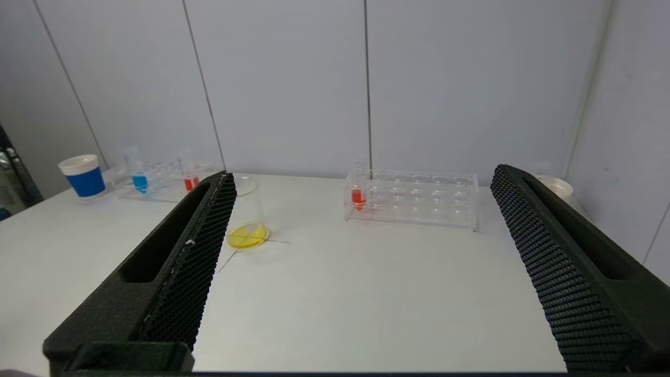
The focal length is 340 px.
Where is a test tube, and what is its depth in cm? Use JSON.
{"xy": [131, 155], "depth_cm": 78.1}
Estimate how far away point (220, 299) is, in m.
0.495
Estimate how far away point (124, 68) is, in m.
0.843
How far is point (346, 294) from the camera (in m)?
0.483
